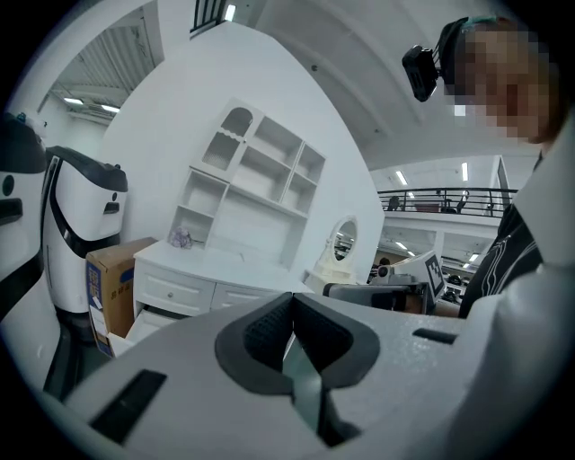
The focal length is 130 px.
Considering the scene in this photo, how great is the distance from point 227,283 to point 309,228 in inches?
43.95

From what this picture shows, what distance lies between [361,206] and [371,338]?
2270 millimetres

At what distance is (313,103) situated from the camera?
1354 millimetres

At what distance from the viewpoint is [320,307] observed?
77 millimetres

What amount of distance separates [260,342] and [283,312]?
1.11 inches

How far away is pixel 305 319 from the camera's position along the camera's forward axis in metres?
0.08

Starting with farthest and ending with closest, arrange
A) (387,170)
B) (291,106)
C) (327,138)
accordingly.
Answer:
(387,170) → (327,138) → (291,106)

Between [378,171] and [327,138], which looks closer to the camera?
[327,138]

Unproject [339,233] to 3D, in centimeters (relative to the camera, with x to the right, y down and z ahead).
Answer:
(69.6, 6.2, 182.7)

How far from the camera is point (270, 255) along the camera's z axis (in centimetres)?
132.9

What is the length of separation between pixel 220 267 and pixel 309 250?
1065 mm

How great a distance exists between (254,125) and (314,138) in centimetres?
84.1

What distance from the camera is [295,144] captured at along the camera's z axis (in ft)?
3.81

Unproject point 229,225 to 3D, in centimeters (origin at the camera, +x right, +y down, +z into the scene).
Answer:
(-51.5, -2.4, 111.5)

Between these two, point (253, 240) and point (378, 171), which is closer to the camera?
point (253, 240)

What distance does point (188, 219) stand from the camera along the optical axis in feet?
3.11

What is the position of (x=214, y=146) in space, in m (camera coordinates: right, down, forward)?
(-0.509, -0.557, 0.771)

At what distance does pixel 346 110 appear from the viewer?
339.8 cm

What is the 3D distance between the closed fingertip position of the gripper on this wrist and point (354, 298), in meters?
0.07

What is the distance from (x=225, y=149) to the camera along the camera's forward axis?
80.8cm

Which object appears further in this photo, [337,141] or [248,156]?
[337,141]

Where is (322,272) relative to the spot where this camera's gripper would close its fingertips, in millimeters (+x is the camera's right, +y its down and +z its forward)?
(375, 460, 1407)

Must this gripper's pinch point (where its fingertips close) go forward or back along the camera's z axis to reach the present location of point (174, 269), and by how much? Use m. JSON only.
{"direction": "forward", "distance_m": 0.359}

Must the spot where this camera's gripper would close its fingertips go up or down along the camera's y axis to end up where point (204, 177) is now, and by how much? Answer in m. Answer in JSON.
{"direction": "up", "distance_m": 0.413}

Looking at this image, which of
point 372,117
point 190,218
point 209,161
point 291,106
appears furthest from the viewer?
point 372,117

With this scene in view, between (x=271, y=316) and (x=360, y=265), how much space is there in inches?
98.81

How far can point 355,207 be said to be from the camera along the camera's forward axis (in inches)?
74.94
